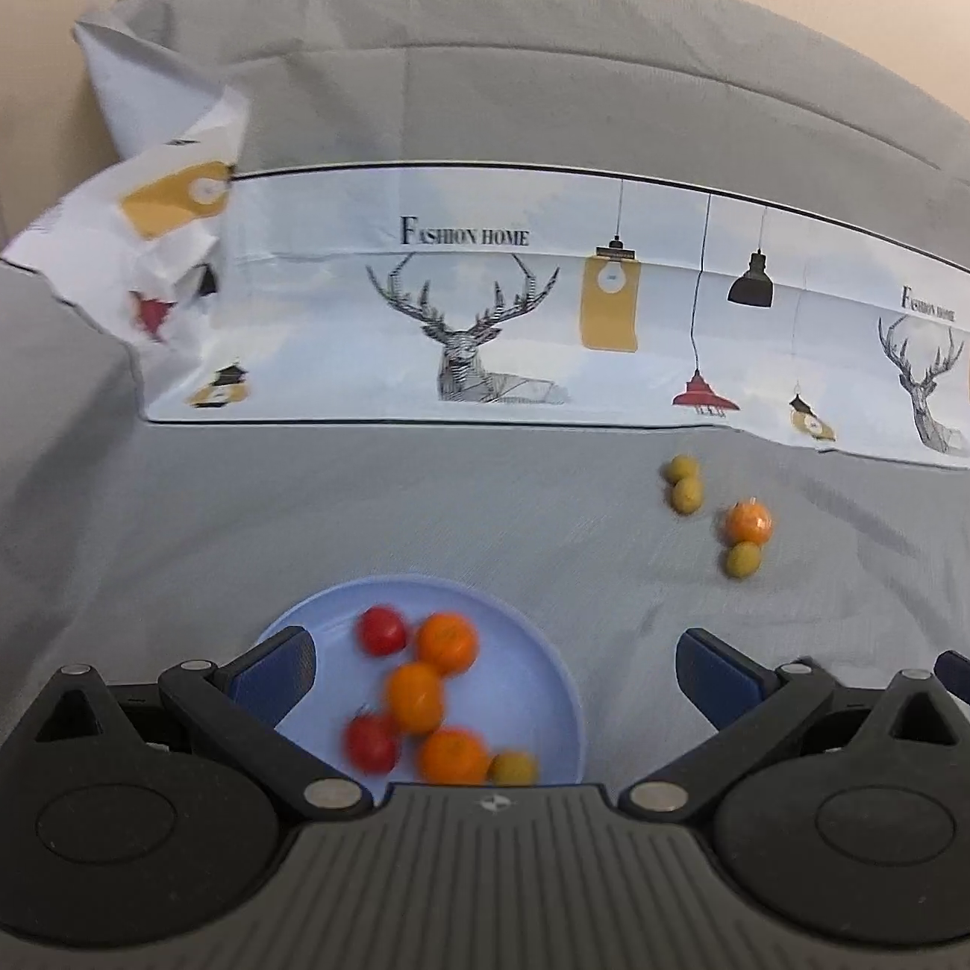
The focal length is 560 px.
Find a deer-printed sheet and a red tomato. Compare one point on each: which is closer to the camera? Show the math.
Deer-printed sheet: at (488, 294), depth ≈ 53.7 cm
Red tomato: at (380, 627), depth ≈ 31.3 cm
Comparison: 31.3 < 53.7
Closer to the camera: red tomato
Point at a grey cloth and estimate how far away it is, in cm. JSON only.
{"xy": [77, 530], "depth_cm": 31.2}
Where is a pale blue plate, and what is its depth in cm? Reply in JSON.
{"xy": [517, 695], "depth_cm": 30.9}
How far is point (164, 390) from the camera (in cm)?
44.2
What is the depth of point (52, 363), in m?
0.288
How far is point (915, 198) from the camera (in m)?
0.466
